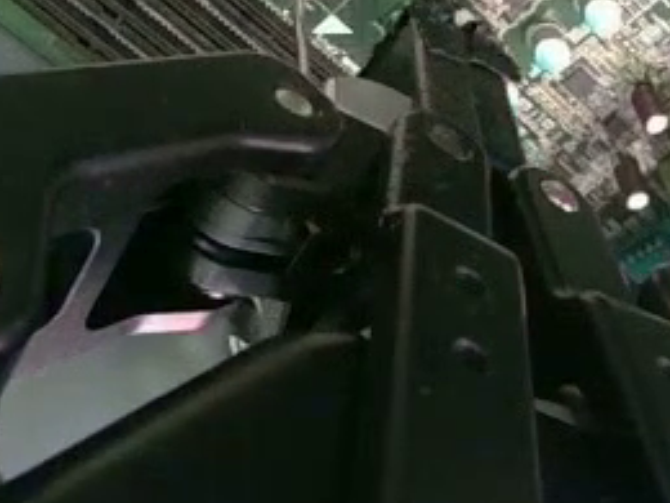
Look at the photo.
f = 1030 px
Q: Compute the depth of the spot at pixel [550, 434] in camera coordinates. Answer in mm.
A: ~92 millimetres
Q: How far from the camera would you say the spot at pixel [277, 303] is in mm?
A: ~115 millimetres
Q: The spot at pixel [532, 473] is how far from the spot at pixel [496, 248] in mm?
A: ~29 millimetres
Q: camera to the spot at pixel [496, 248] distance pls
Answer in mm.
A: ~99 millimetres
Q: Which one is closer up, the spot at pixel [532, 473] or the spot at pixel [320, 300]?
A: the spot at pixel [532, 473]
